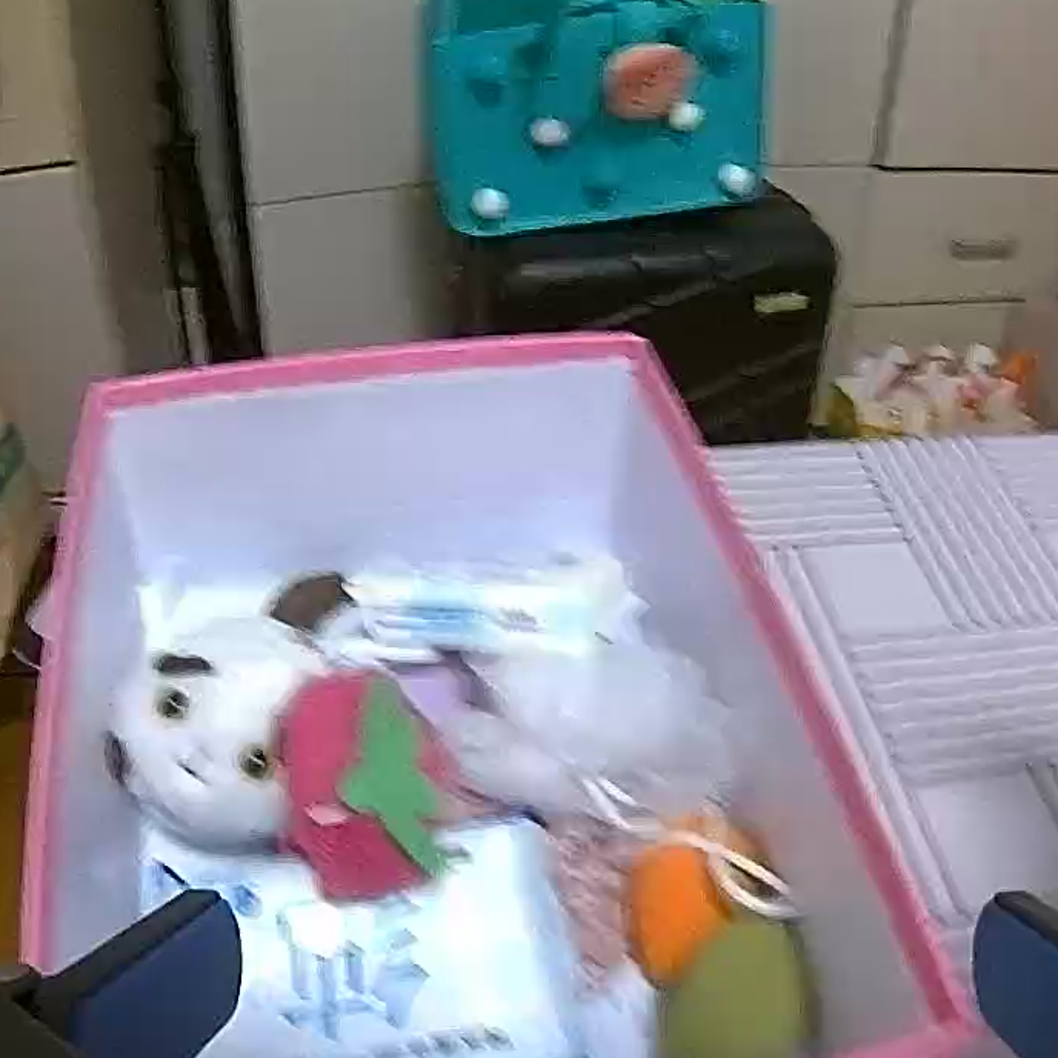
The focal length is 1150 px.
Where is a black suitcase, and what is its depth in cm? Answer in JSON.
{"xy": [723, 291], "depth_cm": 100.3}
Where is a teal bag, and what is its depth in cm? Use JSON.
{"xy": [595, 97], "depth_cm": 88.8}
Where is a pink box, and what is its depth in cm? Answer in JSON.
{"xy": [485, 445], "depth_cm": 43.3}
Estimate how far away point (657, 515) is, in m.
0.410
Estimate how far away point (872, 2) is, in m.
1.048
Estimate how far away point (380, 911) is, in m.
0.325
